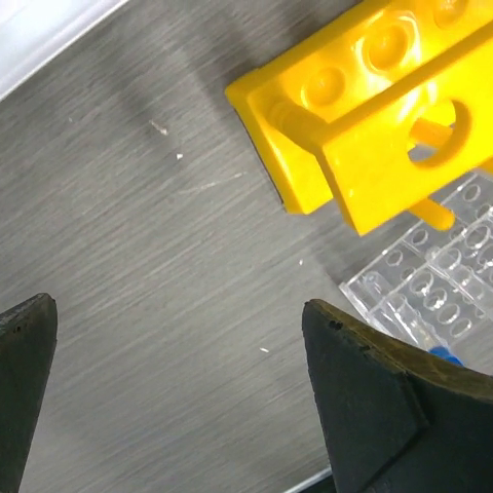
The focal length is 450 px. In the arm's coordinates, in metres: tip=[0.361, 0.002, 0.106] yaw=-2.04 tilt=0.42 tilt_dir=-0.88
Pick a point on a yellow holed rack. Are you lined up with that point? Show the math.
Yellow holed rack: pixel (359, 79)
Where the gripper would land: (150, 203)
Error right in the image ≈ 0.095 m
Error up in the image ≈ 0.060 m
Image right, in the arm's axes = (cos(yaw), sin(yaw)) = (cos(-2.04), sin(-2.04)) = (-0.452, -0.892)
Image up, in the arm's axes = (-sin(yaw), cos(yaw)) = (0.892, -0.452)
Move = error right * image right + error up * image up = 0.095 * (-0.452, -0.892) + 0.060 * (0.892, -0.452) = (0.011, -0.112) m
New position = tip + move = (0.361, 0.002) + (0.011, -0.112) = (0.372, -0.110) m
Distance to move = sqrt(0.011^2 + (-0.112)^2) = 0.113 m
Lined up (within 0.02 m)? 0.113 >= 0.02, so no
